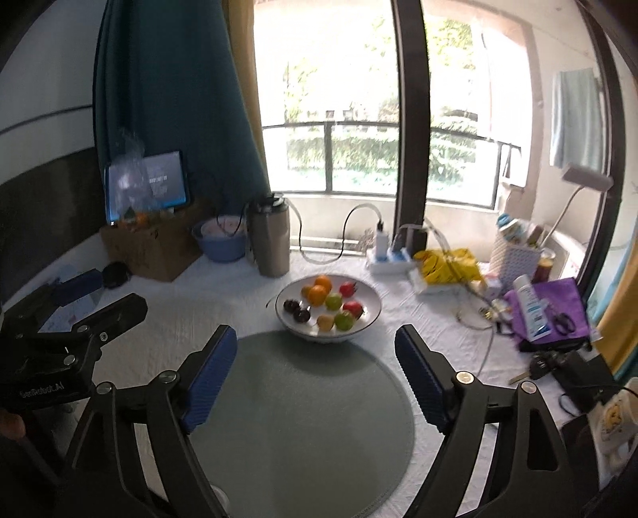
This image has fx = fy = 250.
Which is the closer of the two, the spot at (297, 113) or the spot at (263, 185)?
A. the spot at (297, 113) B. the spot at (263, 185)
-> B
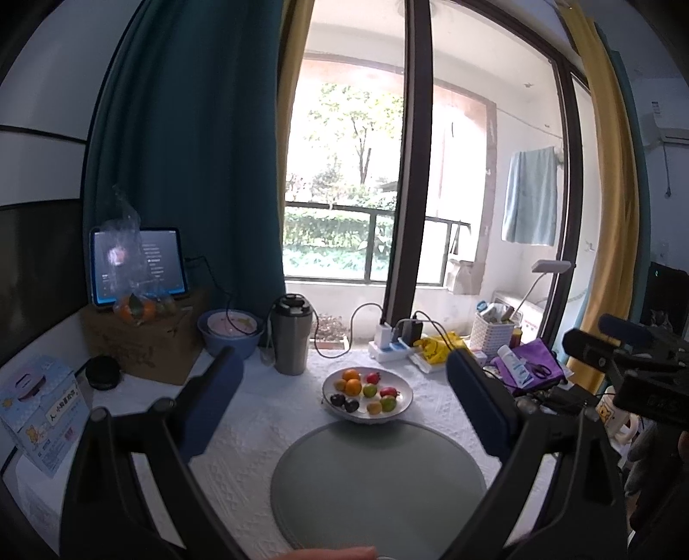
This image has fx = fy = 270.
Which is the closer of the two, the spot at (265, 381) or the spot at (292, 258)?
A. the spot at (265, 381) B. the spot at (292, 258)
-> A
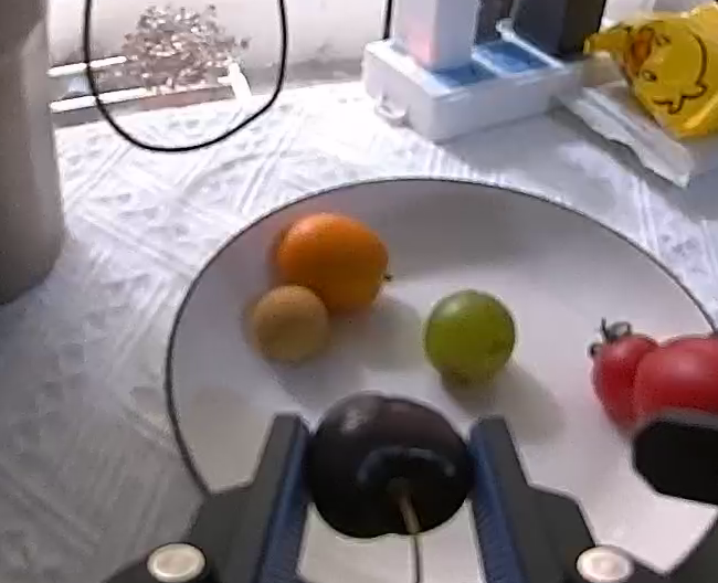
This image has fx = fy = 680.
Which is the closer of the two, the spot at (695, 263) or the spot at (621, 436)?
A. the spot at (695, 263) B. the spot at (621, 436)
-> B
